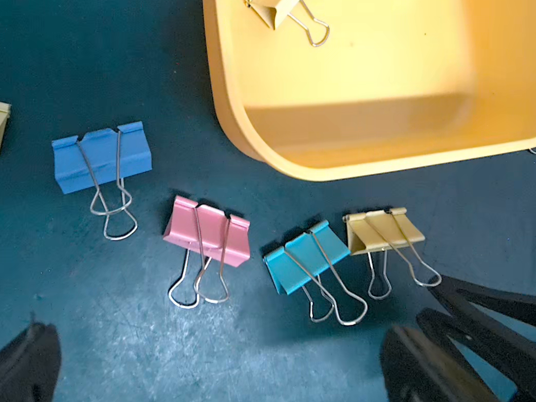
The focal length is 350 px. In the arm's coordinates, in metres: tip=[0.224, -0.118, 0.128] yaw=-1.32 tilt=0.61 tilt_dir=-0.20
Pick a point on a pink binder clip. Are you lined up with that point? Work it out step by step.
Pink binder clip: pixel (200, 229)
Going straight down, the gripper lands at: (163, 254)
Error right in the image ≈ 0.020 m
Error up in the image ≈ 0.014 m
Image right, in the arm's axes = (cos(yaw), sin(yaw)) = (cos(-1.32), sin(-1.32)) = (0.248, -0.969)
Image up, in the arm's axes = (-sin(yaw), cos(yaw)) = (0.969, 0.248)
Move = error right × image right + error up × image up = 0.020 × (0.248, -0.969) + 0.014 × (0.969, 0.248) = (0.019, -0.016) m
New position = tip + move = (0.224, -0.118) + (0.019, -0.016) = (0.243, -0.134) m
Distance to move = √(0.019² + (-0.016)²) = 0.025 m
Lined up (within 0.02 m)? 0.025 ≥ 0.02, so no
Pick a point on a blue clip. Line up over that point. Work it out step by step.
Blue clip: pixel (313, 253)
Going straight down, the gripper lands at: (163, 254)
Error right in the image ≈ 0.100 m
Error up in the image ≈ -0.004 m
Image right, in the arm's axes = (cos(yaw), sin(yaw)) = (cos(-1.32), sin(-1.32)) = (0.248, -0.969)
Image up, in the arm's axes = (-sin(yaw), cos(yaw)) = (0.969, 0.248)
Move = error right × image right + error up × image up = 0.100 × (0.248, -0.969) + (-0.004) × (0.969, 0.248) = (0.021, -0.098) m
New position = tip + move = (0.224, -0.118) + (0.021, -0.098) = (0.245, -0.216) m
Distance to move = √(0.021² + (-0.098)²) = 0.100 m
Lined up to begin with (within 0.02 m)? 0.100 ≥ 0.02, so no
